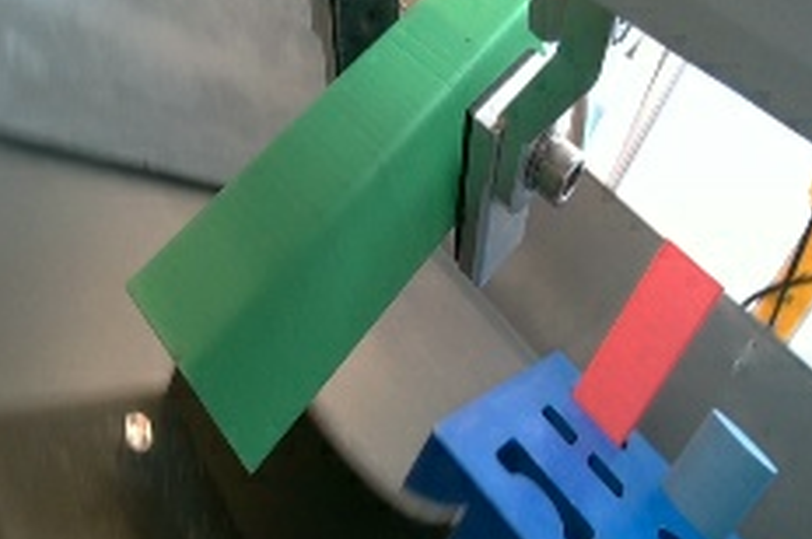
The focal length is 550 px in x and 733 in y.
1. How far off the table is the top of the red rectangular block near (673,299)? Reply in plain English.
The top of the red rectangular block near (673,299) is 13.9 cm above the table.
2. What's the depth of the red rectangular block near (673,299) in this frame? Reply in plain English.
In this image, the depth of the red rectangular block near (673,299) is roughly 34.3 cm.
